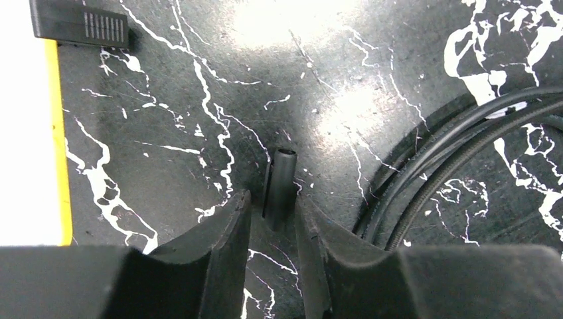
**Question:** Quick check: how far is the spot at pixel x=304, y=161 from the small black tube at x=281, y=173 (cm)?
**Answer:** 1.4 centimeters

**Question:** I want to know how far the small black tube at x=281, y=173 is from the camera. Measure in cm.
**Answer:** 13.9 centimeters

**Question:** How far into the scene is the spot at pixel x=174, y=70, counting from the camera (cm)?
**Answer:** 13.0 centimeters

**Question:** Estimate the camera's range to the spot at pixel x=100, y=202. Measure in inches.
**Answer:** 5.9 inches

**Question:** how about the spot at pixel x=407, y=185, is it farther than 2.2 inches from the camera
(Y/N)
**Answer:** Y

